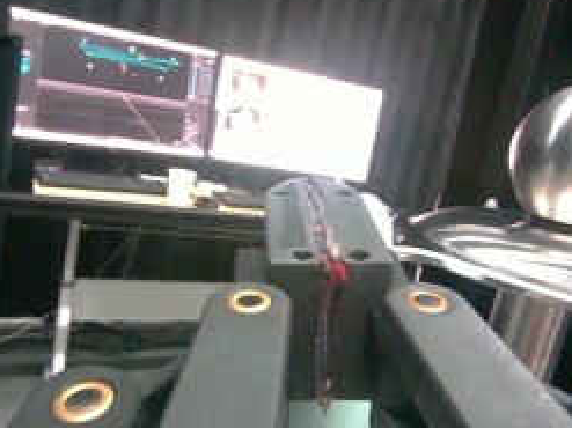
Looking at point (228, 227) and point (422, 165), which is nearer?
point (228, 227)

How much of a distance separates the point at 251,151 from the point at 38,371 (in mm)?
1042

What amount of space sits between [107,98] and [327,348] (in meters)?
1.456

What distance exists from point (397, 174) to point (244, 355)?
2520 millimetres

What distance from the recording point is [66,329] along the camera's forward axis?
153.3 centimetres

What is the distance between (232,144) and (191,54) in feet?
1.000

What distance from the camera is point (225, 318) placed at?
0.228 ft

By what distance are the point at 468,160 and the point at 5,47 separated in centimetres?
133.7

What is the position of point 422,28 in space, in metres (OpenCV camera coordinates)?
(0.642, -0.876, 2.388)

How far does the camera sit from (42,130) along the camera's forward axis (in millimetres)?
1338

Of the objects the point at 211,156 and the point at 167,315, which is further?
the point at 167,315

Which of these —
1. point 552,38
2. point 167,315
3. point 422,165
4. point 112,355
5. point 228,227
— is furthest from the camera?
point 422,165

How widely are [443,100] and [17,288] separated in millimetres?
2107

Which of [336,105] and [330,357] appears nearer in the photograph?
[330,357]

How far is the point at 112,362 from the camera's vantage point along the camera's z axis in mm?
1820

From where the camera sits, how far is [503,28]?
1.466m

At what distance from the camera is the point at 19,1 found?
63.09 inches

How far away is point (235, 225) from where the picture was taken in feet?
3.671

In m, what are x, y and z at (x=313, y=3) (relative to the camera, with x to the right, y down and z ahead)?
(0.115, -0.886, 2.099)

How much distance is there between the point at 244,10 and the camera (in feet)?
6.457

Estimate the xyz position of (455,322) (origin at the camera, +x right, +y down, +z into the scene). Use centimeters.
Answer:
(2.3, 1.5, 7.0)

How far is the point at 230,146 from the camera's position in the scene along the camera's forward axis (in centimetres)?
160.1

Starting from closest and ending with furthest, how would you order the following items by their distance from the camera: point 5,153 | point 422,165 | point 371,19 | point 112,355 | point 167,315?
point 5,153
point 167,315
point 112,355
point 371,19
point 422,165
